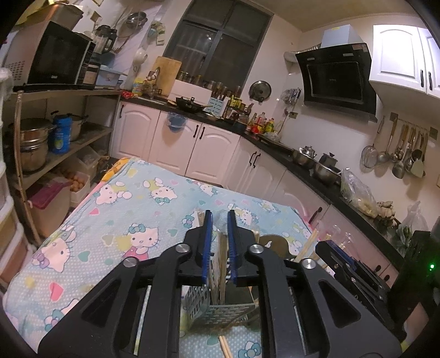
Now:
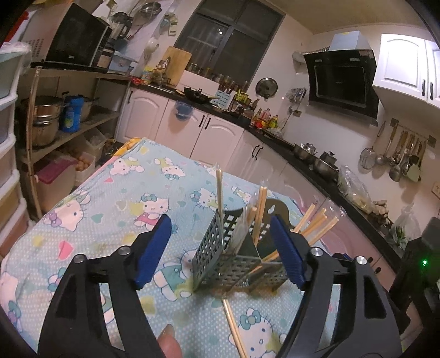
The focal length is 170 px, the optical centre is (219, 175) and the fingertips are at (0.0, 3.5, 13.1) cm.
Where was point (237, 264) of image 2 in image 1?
[229, 310]
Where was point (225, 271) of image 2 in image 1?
[217, 314]
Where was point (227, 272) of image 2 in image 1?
[220, 315]
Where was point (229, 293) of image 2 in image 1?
[226, 329]
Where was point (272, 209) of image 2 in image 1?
[269, 244]
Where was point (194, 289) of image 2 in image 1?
[188, 328]
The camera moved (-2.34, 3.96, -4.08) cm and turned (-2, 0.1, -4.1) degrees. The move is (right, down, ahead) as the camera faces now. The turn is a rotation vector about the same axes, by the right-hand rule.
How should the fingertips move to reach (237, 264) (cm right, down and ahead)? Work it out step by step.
Match in image 1: (229, 310)
Lens distortion: too large to triangulate
Depth: about 20.1 cm
Right of the camera: about 2.3 cm
Down from the camera: about 11.6 cm
Offset = (right, down, depth) - fingertips = (2.3, 11.6, 20.1) - (0.0, 3.5, 13.1) = (2.3, 8.1, 7.0) cm
Between the fingers? no
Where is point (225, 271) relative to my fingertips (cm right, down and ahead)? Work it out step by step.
Match in image 1: (217, 314)
Lens distortion: too large to triangulate
Depth: about 20.8 cm
Right of the camera: about 0.8 cm
Down from the camera: about 13.2 cm
Offset = (right, down, depth) - fingertips = (0.8, 13.2, 20.8) - (0.0, 3.5, 13.1) = (0.8, 9.7, 7.7) cm
Between the fingers? no
